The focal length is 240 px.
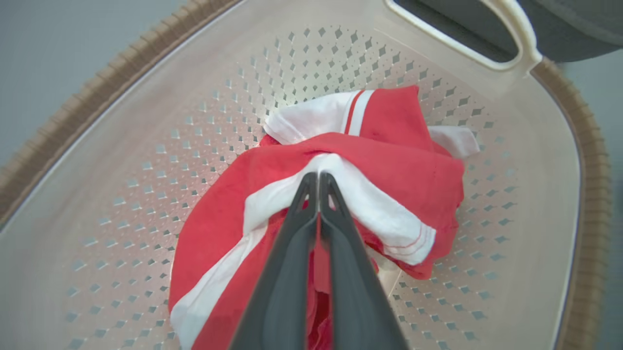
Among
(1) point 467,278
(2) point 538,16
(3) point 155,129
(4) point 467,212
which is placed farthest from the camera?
(2) point 538,16

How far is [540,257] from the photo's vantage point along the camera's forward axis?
0.130m

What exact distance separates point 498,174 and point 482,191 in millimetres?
19

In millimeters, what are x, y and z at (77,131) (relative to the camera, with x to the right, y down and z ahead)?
(-97, -15, 94)

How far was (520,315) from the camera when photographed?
123 millimetres

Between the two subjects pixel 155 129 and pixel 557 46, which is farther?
pixel 557 46

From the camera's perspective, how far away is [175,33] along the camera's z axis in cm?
11.2

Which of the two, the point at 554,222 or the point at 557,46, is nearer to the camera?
the point at 554,222

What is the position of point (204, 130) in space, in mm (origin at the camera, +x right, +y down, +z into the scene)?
(-76, -26, 167)

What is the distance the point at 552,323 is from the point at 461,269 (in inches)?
2.64

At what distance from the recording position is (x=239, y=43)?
15.0cm

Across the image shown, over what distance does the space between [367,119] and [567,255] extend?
0.139m

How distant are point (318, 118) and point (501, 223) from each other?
0.159m

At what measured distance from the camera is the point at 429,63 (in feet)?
0.581

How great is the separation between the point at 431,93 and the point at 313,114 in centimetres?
9.9

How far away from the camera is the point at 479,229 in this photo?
0.595 ft

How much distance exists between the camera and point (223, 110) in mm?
174

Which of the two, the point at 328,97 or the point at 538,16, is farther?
the point at 538,16

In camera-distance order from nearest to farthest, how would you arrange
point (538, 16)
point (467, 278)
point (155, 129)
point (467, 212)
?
point (155, 129)
point (467, 278)
point (467, 212)
point (538, 16)

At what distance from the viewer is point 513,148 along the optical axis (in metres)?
0.171

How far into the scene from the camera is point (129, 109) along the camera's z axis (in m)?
0.110

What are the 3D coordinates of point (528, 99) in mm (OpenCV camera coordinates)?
(143, -44, 153)

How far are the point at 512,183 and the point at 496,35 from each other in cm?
23.6
